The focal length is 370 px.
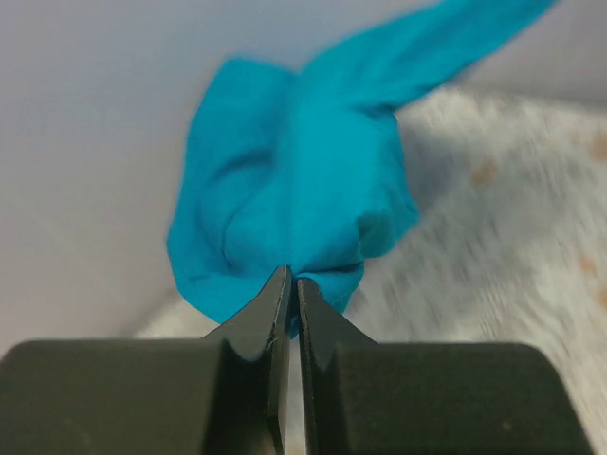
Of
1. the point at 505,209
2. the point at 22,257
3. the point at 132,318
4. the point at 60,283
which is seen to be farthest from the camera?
the point at 132,318

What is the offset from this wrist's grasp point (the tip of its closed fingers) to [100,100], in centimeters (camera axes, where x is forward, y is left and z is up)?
(29.6, 23.6, 17.5)

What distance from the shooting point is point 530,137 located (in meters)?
0.652

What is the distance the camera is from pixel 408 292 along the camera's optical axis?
50.5 cm

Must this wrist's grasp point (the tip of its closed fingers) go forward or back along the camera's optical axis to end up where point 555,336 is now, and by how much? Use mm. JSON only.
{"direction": "forward", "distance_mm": 261}

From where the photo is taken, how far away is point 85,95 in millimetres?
434

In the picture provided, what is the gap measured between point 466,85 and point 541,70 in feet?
0.518

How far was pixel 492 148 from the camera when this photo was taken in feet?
2.174

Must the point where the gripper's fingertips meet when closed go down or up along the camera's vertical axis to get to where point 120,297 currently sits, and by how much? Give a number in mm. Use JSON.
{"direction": "down", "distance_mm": 84}

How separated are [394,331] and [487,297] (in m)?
0.125

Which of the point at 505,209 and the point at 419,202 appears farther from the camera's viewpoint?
the point at 419,202

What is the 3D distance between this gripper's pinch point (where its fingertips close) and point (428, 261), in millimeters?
428

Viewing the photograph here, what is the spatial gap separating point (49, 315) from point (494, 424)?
604mm

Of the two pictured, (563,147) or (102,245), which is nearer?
(102,245)

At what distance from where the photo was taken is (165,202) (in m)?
0.553

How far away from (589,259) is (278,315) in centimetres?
52.6

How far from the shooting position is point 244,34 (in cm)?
53.0

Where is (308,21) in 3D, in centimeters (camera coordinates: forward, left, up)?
(59.0, -2.0, 33.5)

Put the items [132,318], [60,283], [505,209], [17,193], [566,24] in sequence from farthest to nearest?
[566,24] > [132,318] > [505,209] > [60,283] > [17,193]

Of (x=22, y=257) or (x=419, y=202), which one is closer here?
(x=22, y=257)

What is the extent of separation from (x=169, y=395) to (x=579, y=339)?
0.501 metres

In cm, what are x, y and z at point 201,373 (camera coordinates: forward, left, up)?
(3.2, 0.8, -1.2)

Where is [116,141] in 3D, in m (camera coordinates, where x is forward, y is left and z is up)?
(0.476, 0.232, 0.115)

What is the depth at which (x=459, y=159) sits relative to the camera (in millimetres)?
665

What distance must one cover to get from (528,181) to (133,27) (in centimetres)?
60.3

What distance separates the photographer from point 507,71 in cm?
75.0

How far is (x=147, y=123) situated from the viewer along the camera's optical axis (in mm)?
493
